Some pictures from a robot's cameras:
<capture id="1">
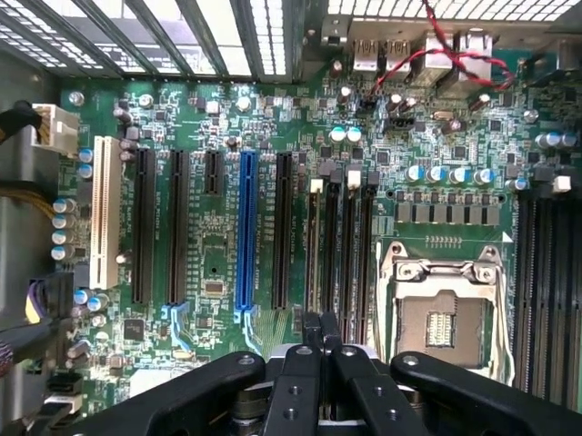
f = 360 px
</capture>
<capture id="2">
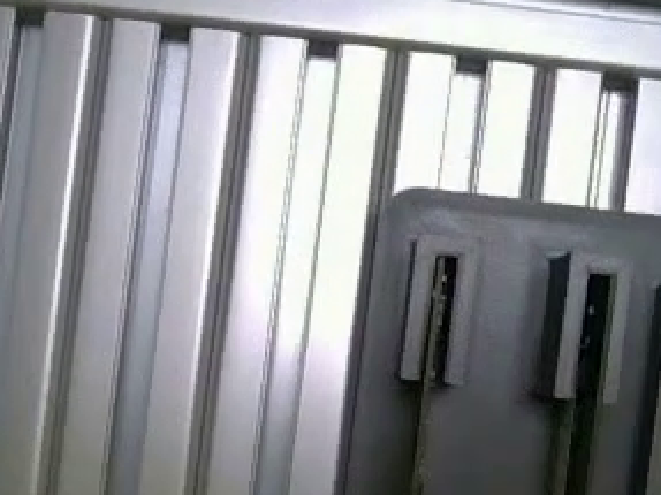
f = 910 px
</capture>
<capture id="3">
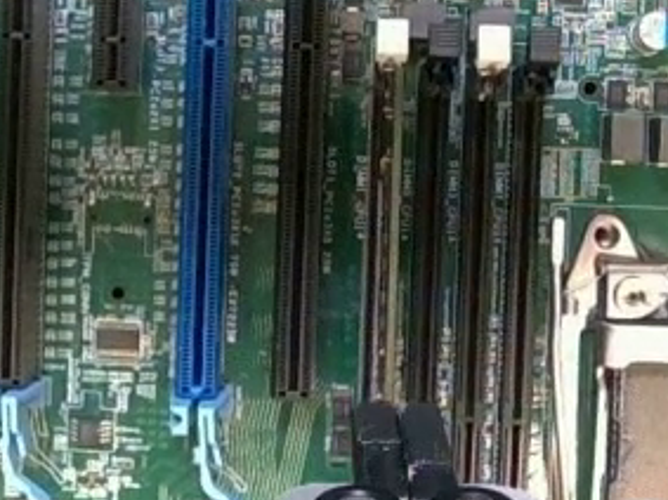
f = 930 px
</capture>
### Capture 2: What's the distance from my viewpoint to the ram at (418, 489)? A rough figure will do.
9 in

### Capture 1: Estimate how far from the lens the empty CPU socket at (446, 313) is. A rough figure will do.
8 in

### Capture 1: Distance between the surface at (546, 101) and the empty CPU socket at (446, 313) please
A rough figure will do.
6 in

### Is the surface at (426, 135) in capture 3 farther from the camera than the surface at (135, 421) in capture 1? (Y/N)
Y

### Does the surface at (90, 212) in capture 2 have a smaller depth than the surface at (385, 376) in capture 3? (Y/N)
N

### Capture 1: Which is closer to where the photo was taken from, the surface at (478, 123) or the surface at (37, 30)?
The surface at (37, 30)

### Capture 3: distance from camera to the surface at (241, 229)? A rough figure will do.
8 in

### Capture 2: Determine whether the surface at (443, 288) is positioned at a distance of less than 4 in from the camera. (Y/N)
N

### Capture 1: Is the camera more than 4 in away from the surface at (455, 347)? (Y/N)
Y

